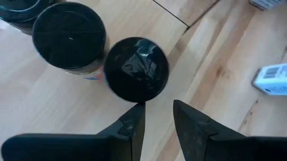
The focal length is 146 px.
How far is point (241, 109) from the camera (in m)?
0.279
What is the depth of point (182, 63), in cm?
26.7
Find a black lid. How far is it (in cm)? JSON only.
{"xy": [136, 69], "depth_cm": 9.6}
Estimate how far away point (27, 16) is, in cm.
9.4
